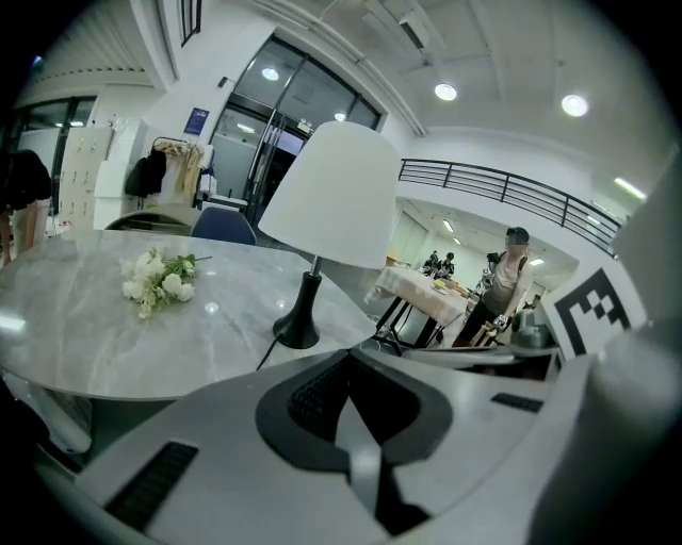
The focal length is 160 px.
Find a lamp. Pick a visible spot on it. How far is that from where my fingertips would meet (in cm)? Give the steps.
Where the fingertips would meet: at (355, 345), depth ≈ 11.0 cm
Lamp: at (333, 207), depth ≈ 17.5 cm
Ahead = object depth - fingertip depth = 17.5 - 11.0 = 6.5 cm
Right of the fingertips ≈ -2.1 cm
Down from the fingertips ≈ -12.7 cm
Distance = √(ahead² + right² + down²) = √(6.5² + (-2.1)² + (-12.7)²) = 14.4 cm
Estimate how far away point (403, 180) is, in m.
4.34
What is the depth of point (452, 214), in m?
3.81
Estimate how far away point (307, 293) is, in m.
0.28
